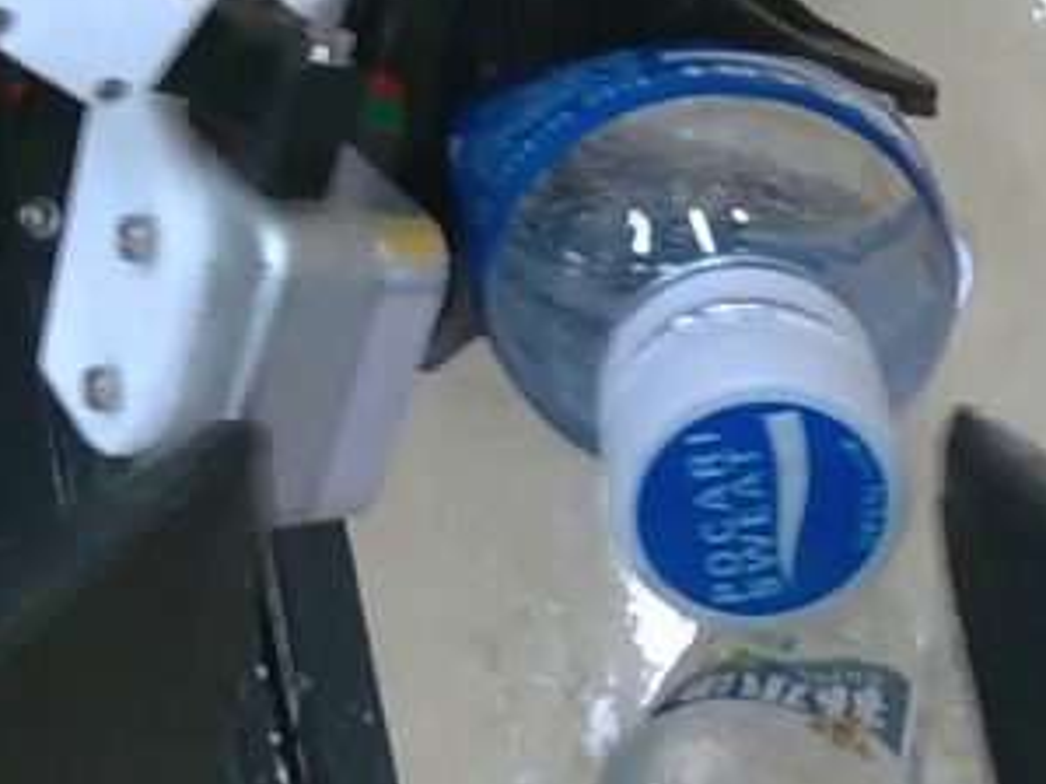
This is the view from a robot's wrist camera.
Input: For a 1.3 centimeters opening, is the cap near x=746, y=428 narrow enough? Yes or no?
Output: No
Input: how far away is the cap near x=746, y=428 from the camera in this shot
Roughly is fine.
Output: ~0.13 meters
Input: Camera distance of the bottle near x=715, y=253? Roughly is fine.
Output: ~0.16 meters
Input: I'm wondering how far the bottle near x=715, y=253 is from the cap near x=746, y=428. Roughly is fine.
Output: ~0.03 meters
